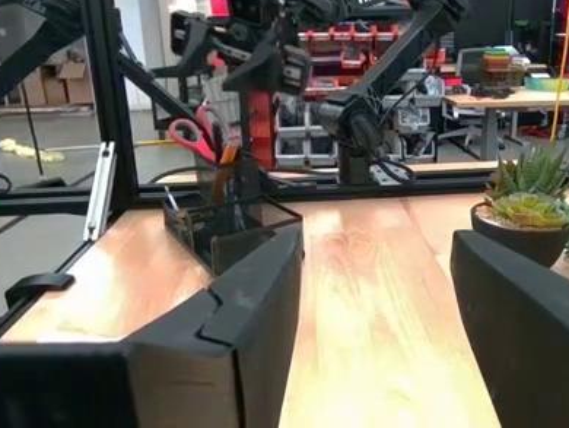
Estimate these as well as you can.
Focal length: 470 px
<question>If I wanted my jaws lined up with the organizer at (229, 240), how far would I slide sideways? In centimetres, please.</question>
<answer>11.6 centimetres left.</answer>
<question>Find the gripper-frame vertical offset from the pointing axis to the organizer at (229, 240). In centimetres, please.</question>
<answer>18.7 centimetres down.</answer>
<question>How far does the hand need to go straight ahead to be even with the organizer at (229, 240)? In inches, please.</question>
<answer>13.2 inches.</answer>
